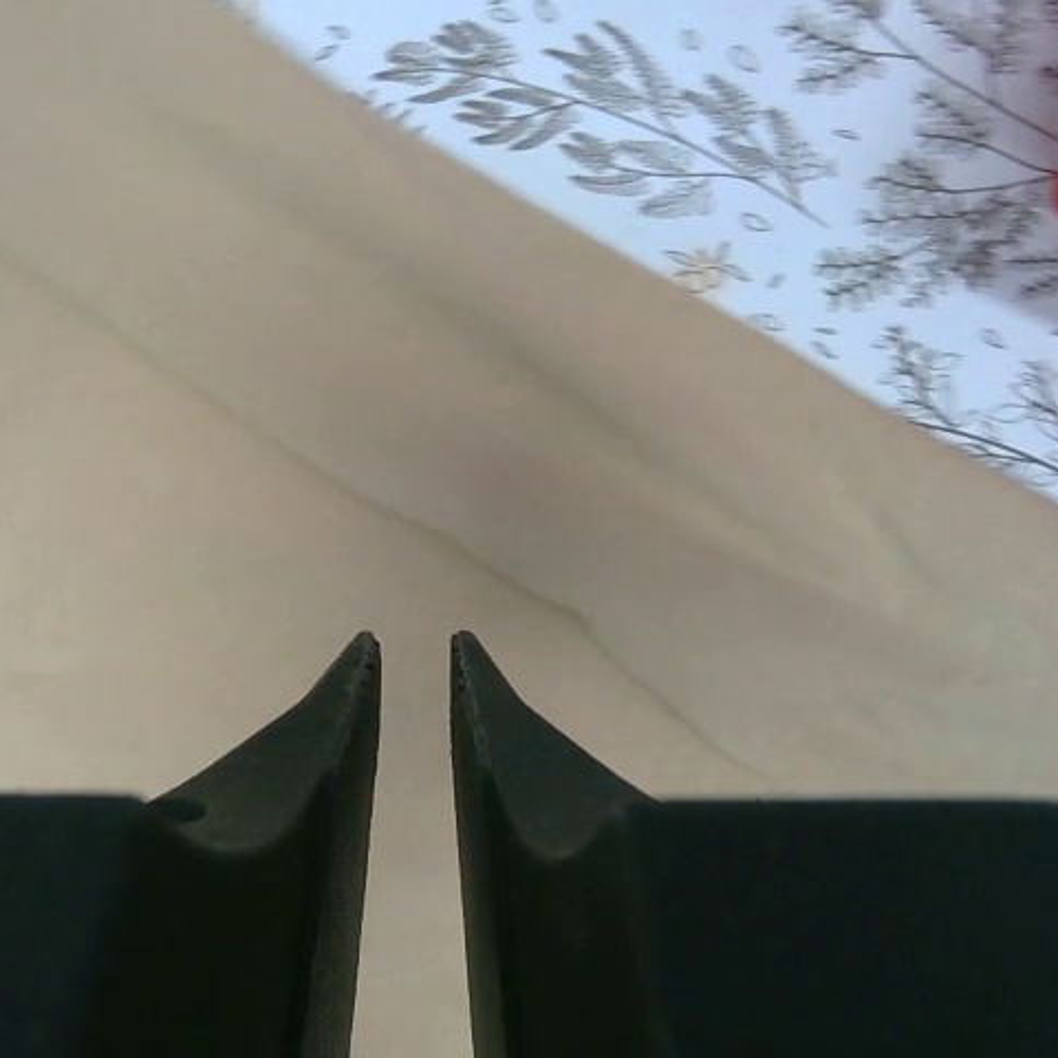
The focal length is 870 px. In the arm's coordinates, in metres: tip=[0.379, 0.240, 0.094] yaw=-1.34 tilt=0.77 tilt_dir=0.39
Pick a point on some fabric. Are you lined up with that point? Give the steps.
Fabric: pixel (144, 380)
Where the gripper would land if lowered straight down: (465, 579)
Error right in the image ≈ -0.086 m
Error up in the image ≈ 0.052 m
Image right, in the arm's axes = (cos(yaw), sin(yaw)) = (cos(-1.34), sin(-1.34)) = (0.229, -0.973)
Image up, in the arm's axes = (-sin(yaw), cos(yaw)) = (0.973, 0.229)
Move = error right × image right + error up × image up = -0.086 × (0.229, -0.973) + 0.052 × (0.973, 0.229) = (0.031, 0.096) m
Target = tip + move = (0.379, 0.240) + (0.031, 0.096) = (0.410, 0.336) m
Distance to move = √(0.031² + 0.096²) = 0.101 m
Lined up (within 0.02 m)? 0.101 ≥ 0.02, so no
